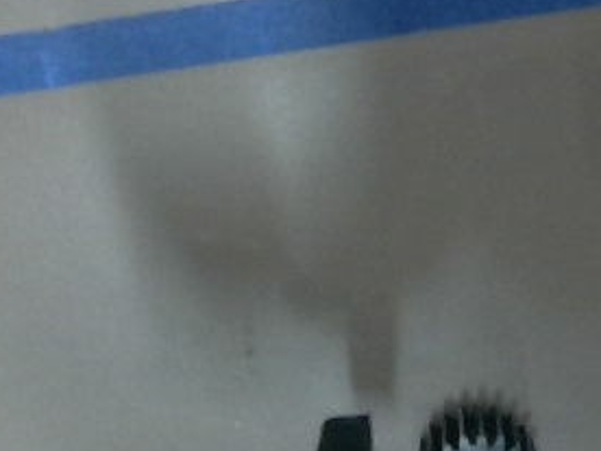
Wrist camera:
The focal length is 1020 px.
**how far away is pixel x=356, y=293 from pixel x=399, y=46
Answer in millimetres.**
46 mm

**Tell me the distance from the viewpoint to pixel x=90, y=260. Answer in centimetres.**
19.0 cm

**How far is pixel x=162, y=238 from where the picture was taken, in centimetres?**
18.7 cm

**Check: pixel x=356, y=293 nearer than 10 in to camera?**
yep

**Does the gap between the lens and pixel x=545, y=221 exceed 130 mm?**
yep

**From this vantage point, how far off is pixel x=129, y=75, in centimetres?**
17.8 cm

